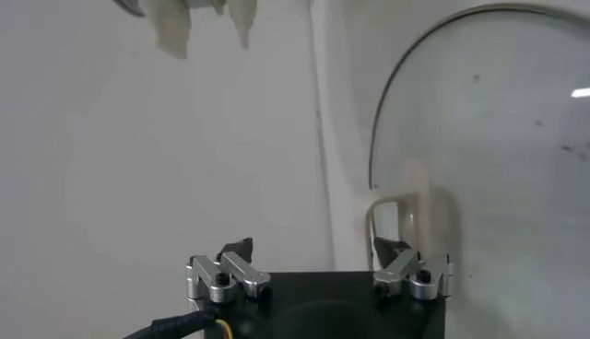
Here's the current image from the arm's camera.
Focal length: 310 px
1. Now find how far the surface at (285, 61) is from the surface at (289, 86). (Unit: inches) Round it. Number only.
2
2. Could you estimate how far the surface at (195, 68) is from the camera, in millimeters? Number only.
546
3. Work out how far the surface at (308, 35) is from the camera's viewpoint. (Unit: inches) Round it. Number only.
22
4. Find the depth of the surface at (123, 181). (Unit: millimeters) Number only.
552
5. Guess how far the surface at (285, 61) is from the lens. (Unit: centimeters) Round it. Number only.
57
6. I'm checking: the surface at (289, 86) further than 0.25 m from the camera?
yep
